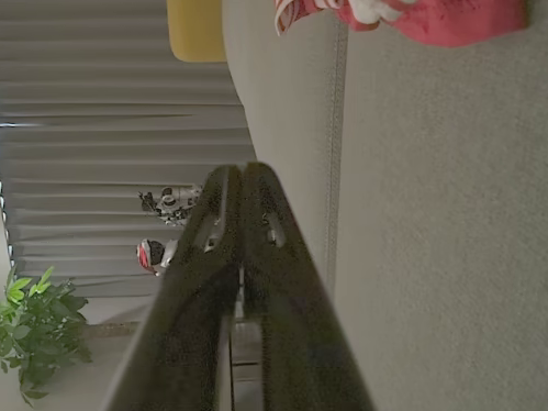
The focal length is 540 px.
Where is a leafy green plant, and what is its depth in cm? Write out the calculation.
Pixel: (33, 321)
Edges: (6, 292), (64, 366)
Apparent size = √((64 - 6)² + (366 - 292)²) = 94 px
True size ≈ 62.4 cm
Depth = focal length · true size / apparent size = 540 · 62.4 / 94 = 358.5 cm
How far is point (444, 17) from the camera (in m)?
0.20
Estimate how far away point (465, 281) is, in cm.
23.1
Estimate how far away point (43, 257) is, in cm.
426.4
